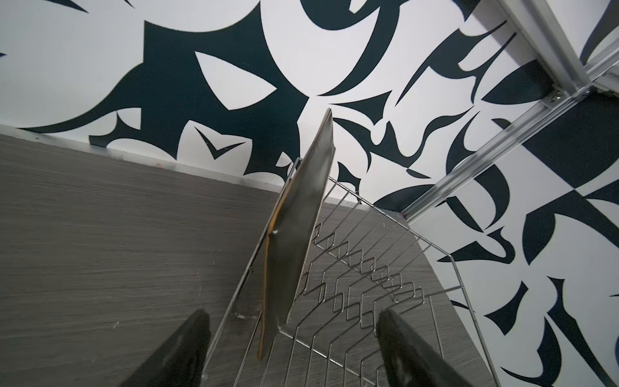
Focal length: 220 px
(1) In the actual world, the surface at (365,86) is how far from the surface at (503,141)?
Solution: 39.6 cm
(2) Could you estimate how far the surface at (542,297) is from the camera?
Solution: 43.3 cm
(3) Taking depth into account, what's the distance between the surface at (83,91) and the surface at (542,297)?
Solution: 85.5 cm
(4) depth from camera for the surface at (367,96)
Solution: 38.2 cm
(5) Is it the surface at (83,91) or the surface at (487,133) that's farther from the camera?
Solution: the surface at (487,133)
(6) In this image, is the surface at (365,86) over 30 cm away from the camera? Write 1 for yes and 0 for no.
Solution: 1
(7) If I'm looking through this camera, how far away is the surface at (503,141)?
Solution: 50.5 cm
(8) Guess how far the surface at (154,311) is from the lens.
Solution: 23.9 cm
